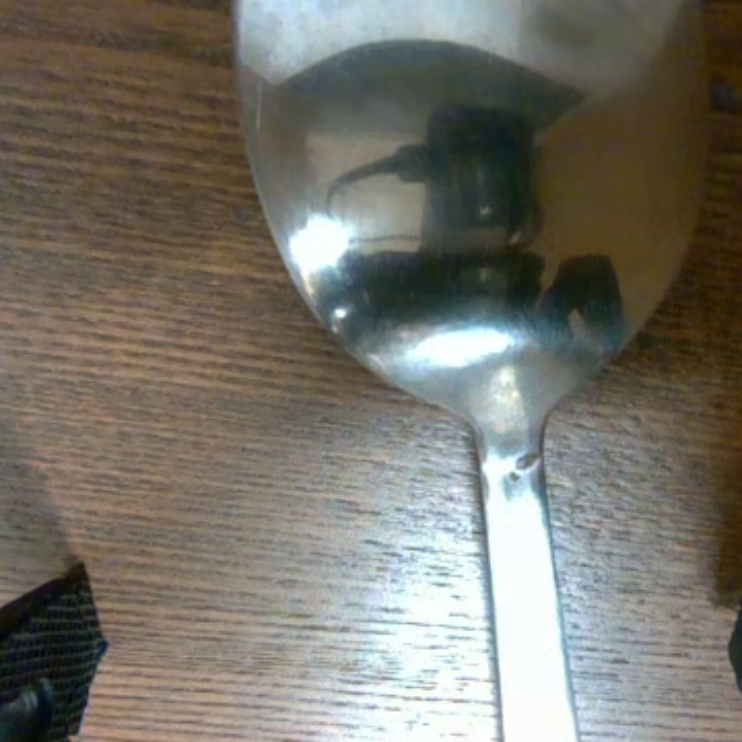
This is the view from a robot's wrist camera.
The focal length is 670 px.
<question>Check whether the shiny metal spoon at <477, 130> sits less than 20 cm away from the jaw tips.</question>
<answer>Yes</answer>
